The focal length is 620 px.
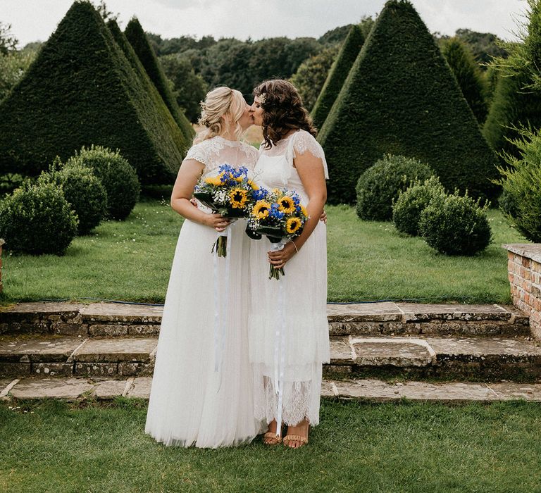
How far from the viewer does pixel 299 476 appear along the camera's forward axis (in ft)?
10.5

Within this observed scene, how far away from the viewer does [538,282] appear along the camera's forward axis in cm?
509

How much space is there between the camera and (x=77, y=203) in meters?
9.11

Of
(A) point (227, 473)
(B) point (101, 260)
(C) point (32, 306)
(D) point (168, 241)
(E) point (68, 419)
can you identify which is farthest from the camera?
(D) point (168, 241)

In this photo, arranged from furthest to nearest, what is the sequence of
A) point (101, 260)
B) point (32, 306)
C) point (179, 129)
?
point (179, 129) → point (101, 260) → point (32, 306)

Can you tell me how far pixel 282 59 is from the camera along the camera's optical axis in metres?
45.9

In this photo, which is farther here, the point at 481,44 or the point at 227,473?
the point at 481,44

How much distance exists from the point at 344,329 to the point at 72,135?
30.9 ft

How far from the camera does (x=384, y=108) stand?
1309cm

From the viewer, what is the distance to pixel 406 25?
13156 millimetres

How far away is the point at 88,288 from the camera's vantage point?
614 centimetres

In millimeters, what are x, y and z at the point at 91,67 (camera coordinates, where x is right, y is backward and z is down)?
(-3728, -12898, -3728)

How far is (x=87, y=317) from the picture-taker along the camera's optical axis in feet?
17.1

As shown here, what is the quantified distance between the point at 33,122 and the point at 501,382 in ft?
36.3

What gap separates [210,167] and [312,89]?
116ft

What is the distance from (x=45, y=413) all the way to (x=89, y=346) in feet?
2.96

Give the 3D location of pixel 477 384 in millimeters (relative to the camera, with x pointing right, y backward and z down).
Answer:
(1503, -4492, 1006)

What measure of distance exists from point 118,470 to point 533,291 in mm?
3680

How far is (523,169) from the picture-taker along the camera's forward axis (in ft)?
19.4

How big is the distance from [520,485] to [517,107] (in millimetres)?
12698

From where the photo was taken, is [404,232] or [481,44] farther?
[481,44]

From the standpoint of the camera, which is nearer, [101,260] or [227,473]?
[227,473]

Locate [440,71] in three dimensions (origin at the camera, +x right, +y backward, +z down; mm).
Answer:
(3603, -13086, -3707)
